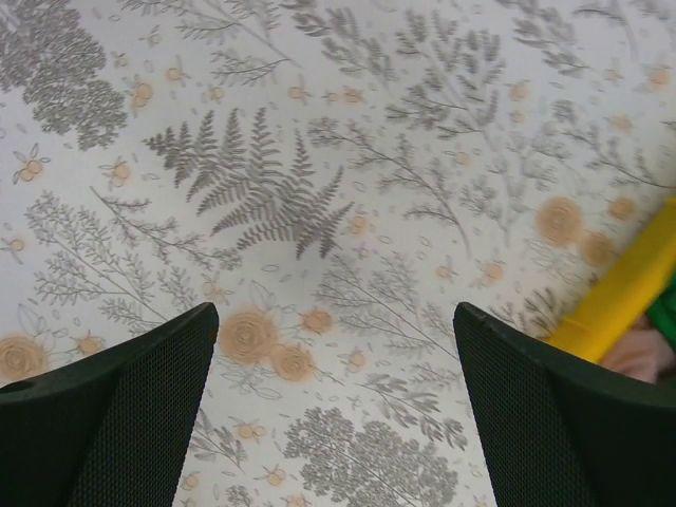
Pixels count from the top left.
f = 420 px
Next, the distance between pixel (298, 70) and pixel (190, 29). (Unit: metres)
0.081 m
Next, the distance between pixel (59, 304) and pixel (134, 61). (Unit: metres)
0.186 m
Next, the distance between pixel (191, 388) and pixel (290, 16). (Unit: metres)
0.276 m
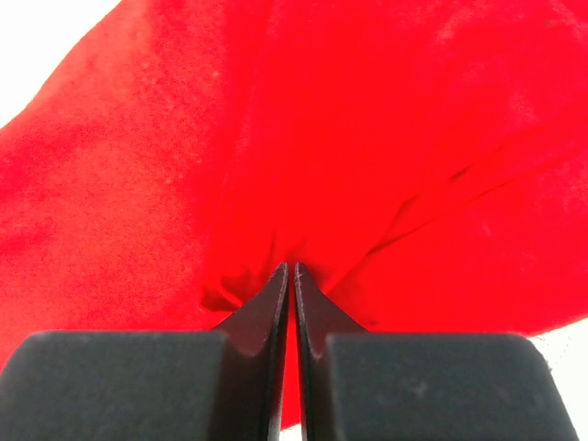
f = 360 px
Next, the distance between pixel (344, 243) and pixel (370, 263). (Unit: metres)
0.016 m
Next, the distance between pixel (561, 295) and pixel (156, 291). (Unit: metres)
0.181 m
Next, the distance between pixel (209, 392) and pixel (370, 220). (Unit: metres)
0.123 m
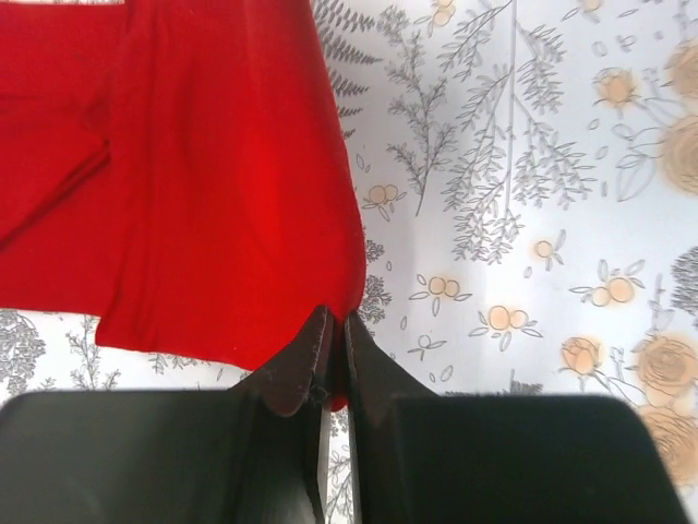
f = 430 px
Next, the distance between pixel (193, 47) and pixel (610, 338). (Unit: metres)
0.279 m
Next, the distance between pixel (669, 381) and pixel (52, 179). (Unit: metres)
0.368 m
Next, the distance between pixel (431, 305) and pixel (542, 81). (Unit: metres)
0.133 m
